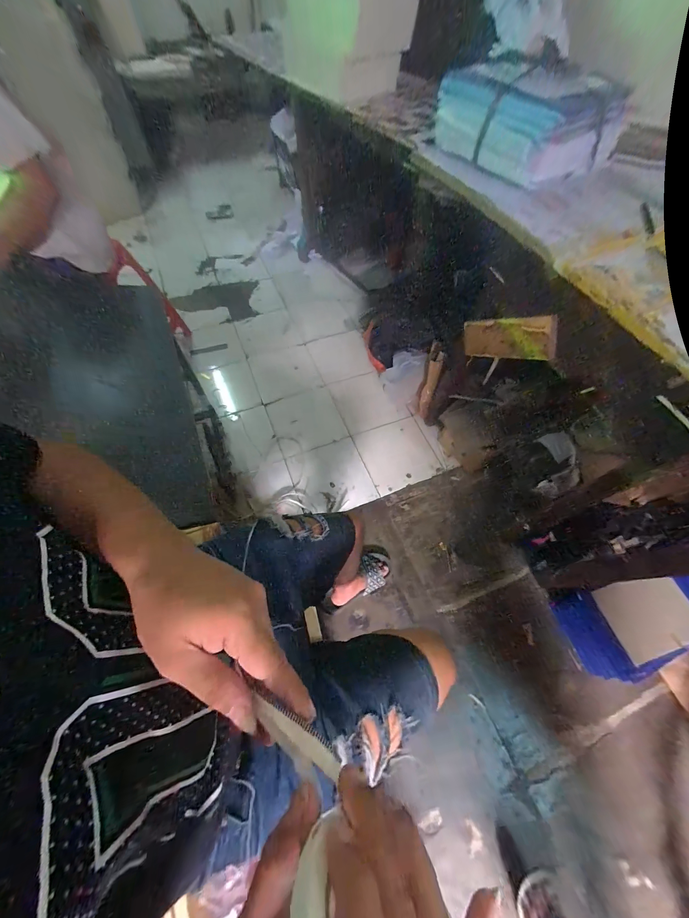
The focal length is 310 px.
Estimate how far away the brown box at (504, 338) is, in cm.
80.3
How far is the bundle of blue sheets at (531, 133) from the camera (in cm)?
63.9
